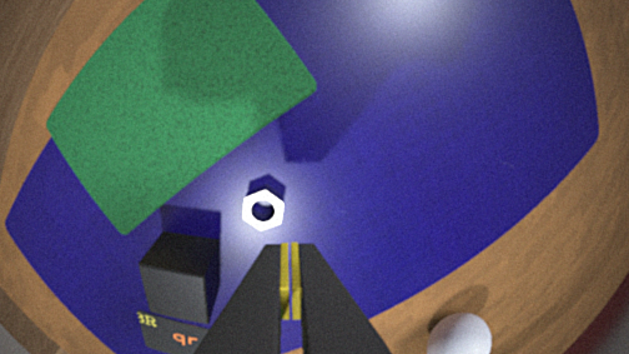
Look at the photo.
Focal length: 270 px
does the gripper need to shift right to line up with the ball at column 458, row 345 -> Yes.
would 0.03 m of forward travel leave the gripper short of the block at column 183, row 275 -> No.
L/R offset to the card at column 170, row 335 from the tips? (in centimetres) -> Left 9.5 cm.
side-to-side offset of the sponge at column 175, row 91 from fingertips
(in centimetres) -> Left 4.3 cm.
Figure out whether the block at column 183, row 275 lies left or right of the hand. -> Left.
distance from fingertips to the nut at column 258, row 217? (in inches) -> 1.9 in.
